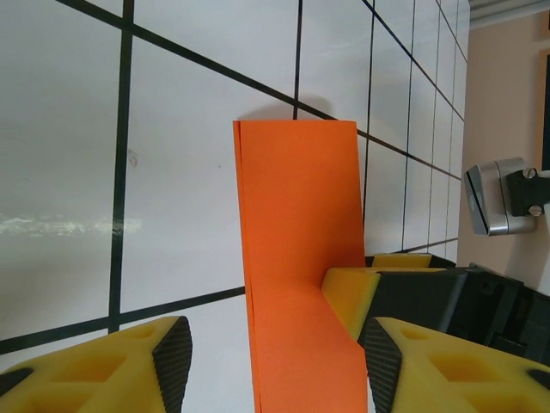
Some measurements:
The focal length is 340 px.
1. which of point (237, 133) and point (358, 221) does the camera see from farther away
Reply in plain English.
Of point (237, 133) and point (358, 221), the one with the larger depth is point (358, 221).
2. which of point (186, 244) and point (111, 172) does the camera see from farther away
Reply in plain English.
Of point (186, 244) and point (111, 172), the one with the larger depth is point (186, 244).
3. which of point (346, 224) and point (513, 311) does the camera see from farther away
Reply in plain English.
Of point (346, 224) and point (513, 311), the one with the larger depth is point (346, 224).
4. Estimate how far point (358, 221) lies from point (111, 172) in the physical scene. Use centimeters. Roughly is fine. Reply in plain English.
In the real scene, point (111, 172) and point (358, 221) are separated by 14 cm, point to point.
